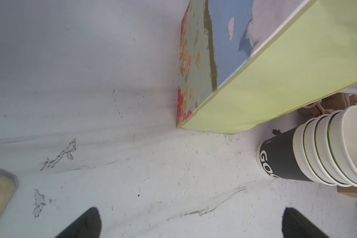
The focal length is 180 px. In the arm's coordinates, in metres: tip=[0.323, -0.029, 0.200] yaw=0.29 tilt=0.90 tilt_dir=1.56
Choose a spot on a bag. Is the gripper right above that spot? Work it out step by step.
Bag: at (304, 53)
Where the gripper would land: (144, 203)
Gap right in the picture ≈ 0.072 m
Gap up in the picture ≈ 0.097 m
Picture right, in the arm's axes = (cos(yaw), sin(yaw)) = (cos(0.29), sin(0.29)) = (0.958, 0.286)
Picture up, in the arm's axes = (-sin(yaw), cos(yaw)) = (-0.286, 0.958)
Move = gap right * picture right + gap up * picture up = 0.072 * (0.958, 0.286) + 0.097 * (-0.286, 0.958) = (0.041, 0.114) m
Target = tip + move = (0.323, -0.029) + (0.041, 0.114) = (0.364, 0.085) m
Distance to move = sqrt(0.041^2 + 0.114^2) = 0.121 m
Lined up (within 0.02 m)? 0.121 >= 0.02, so no
